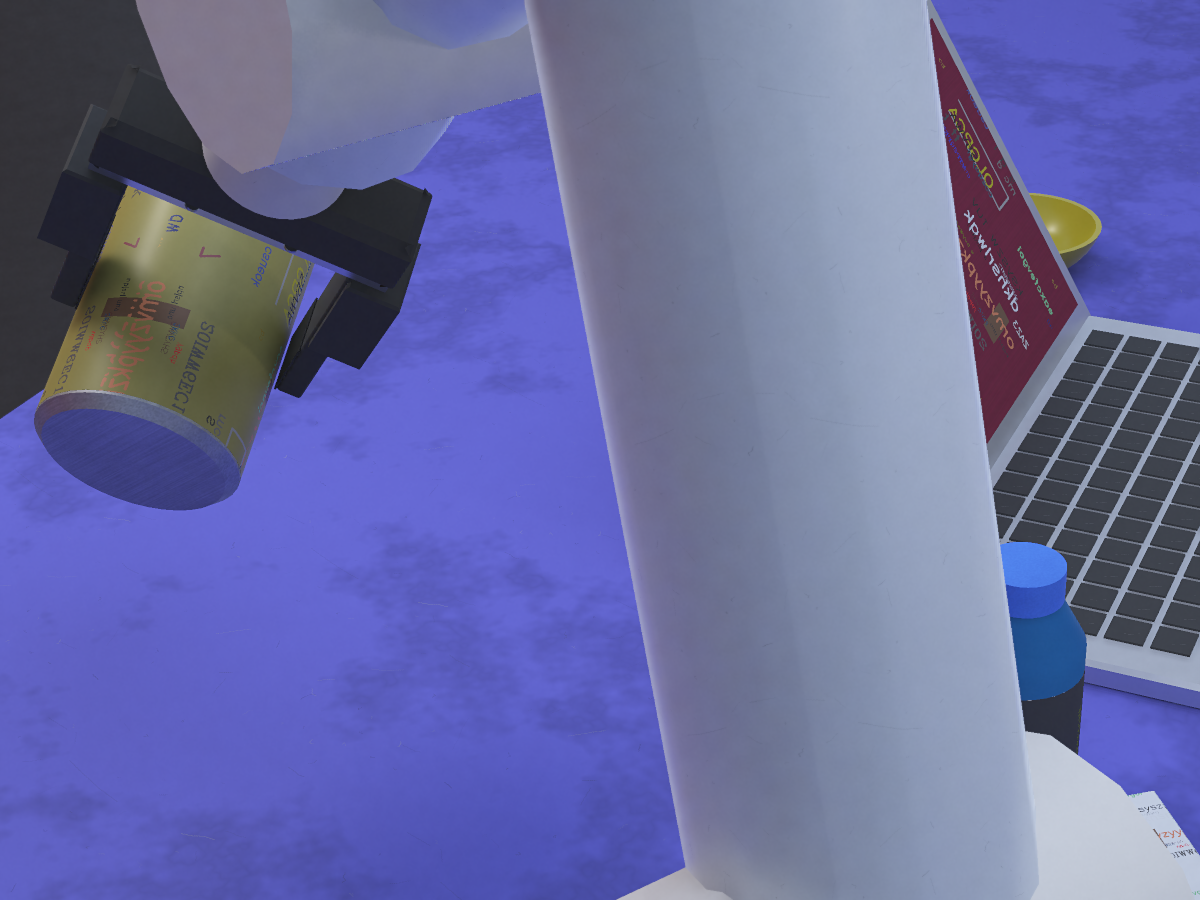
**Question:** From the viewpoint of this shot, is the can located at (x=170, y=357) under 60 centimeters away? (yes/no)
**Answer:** no

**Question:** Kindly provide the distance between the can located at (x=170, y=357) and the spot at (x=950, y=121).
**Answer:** Just about 48.3 centimeters.

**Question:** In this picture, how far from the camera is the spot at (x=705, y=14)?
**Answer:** 43.8 centimeters from the camera.

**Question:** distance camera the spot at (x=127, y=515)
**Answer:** Somewhere near 107.6 centimeters.

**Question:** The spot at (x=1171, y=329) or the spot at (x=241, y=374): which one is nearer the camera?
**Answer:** The spot at (x=241, y=374) is nearer.

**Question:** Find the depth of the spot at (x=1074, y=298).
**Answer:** It's about 118.0 centimeters away.

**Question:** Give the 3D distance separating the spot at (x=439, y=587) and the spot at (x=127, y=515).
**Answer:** Estimated: 16.5 centimeters.

